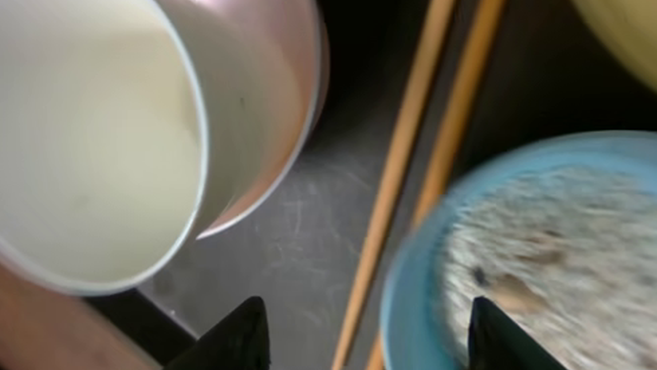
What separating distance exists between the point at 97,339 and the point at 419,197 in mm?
183

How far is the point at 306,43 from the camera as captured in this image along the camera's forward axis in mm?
164

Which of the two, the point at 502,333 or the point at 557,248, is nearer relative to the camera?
the point at 502,333

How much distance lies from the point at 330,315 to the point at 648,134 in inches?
5.49

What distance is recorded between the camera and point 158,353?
0.222 metres

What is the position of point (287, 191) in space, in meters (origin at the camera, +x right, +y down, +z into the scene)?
(-0.017, 0.002, 0.184)

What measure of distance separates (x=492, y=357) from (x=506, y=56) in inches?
4.32

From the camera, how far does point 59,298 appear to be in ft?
0.776

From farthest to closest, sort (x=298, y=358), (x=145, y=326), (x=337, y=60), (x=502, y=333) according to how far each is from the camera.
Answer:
(x=145, y=326) → (x=298, y=358) → (x=337, y=60) → (x=502, y=333)

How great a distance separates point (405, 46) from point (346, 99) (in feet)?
0.098

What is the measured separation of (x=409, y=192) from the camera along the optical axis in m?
0.168

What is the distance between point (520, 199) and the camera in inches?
5.77

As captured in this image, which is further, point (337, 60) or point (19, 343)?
point (19, 343)

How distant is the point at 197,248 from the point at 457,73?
13.6 cm

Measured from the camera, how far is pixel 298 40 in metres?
0.165

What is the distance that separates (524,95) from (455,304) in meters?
0.083

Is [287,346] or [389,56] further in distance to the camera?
[287,346]

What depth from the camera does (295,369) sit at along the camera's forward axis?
20.1 cm

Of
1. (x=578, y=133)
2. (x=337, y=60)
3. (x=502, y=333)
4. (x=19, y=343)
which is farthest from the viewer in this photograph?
(x=19, y=343)

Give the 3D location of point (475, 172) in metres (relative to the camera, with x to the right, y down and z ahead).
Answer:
(0.054, -0.005, 0.155)

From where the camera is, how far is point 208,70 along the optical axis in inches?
3.76

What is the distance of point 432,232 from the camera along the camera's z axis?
163 millimetres

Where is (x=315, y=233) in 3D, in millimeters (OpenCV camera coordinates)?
(-5, 20, 184)
